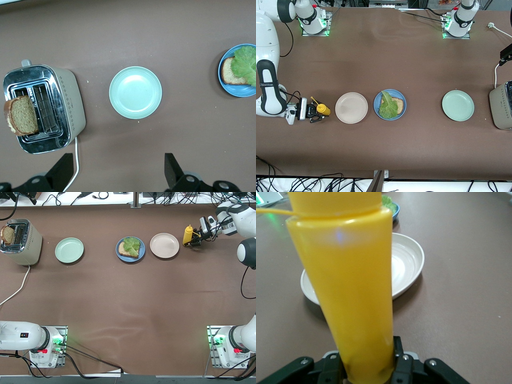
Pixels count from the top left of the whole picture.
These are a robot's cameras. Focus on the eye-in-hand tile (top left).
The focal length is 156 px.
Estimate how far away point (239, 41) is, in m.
0.593
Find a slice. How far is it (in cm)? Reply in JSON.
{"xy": [22, 114], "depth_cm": 41.0}
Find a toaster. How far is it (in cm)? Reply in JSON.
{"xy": [68, 100], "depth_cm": 46.4}
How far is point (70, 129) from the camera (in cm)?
44.5
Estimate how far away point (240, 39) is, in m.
0.593
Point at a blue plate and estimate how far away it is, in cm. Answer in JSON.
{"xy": [240, 89], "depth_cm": 59.9}
